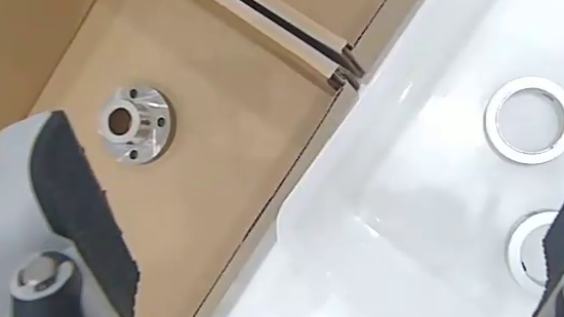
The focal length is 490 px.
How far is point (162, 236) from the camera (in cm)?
33.2
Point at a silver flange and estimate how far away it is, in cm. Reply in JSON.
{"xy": [135, 119], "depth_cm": 31.8}
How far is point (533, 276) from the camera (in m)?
0.27
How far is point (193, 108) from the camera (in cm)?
33.4
